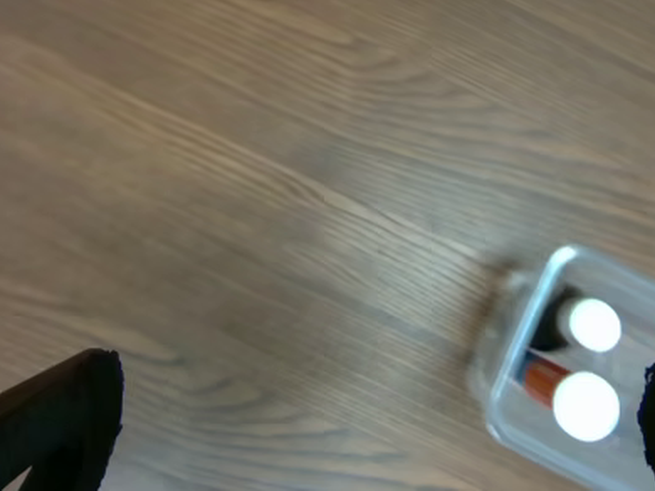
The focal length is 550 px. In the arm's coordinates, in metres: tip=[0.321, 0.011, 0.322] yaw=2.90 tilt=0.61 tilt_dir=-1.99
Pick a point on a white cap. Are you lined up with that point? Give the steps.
White cap: at (585, 395)
Going straight down, the gripper lands at: (324, 293)
Offset right in the picture ≈ 0.137 m
Offset up in the picture ≈ -0.048 m
Picture right, in the arm's axes = (cos(yaw), sin(yaw)) = (cos(2.90), sin(2.90)) = (-0.971, 0.239)
Picture up, in the arm's axes = (-sin(yaw), cos(yaw)) = (-0.239, -0.971)
Move = offset right × picture right + offset up × picture up = 0.137 × (-0.971, 0.239) + (-0.048) × (-0.239, -0.971) = (-0.122, 0.079) m
Target = tip + move = (0.321, 0.011) + (-0.122, 0.079) = (0.199, 0.090) m
Length of the move = √((-0.122)² + 0.079²) = 0.145 m
Lined up (within 0.02 m)? 0.145 ≥ 0.02, so no
